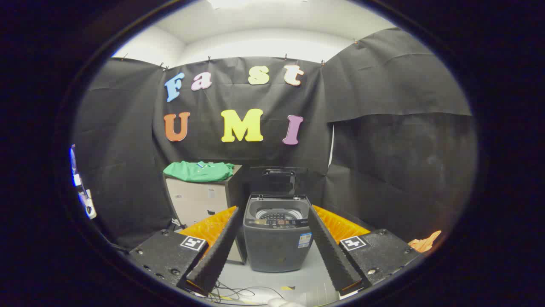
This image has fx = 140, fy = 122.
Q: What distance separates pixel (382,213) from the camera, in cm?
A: 57.8 centimeters
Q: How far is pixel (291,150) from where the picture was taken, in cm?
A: 124.6 centimeters
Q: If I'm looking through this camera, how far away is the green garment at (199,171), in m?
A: 0.612 meters
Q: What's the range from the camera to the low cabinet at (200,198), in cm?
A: 59.3 centimeters
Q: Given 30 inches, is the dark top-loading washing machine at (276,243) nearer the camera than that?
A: yep
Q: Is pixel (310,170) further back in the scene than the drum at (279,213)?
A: yep
